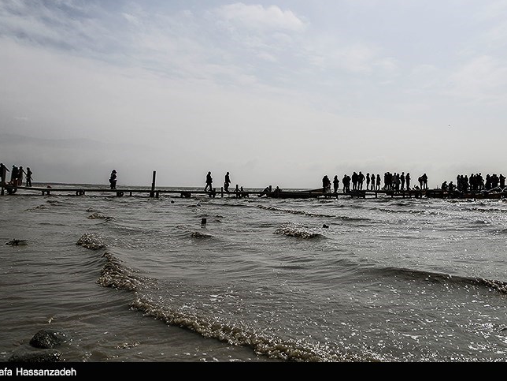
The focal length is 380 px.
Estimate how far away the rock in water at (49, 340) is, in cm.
364.6
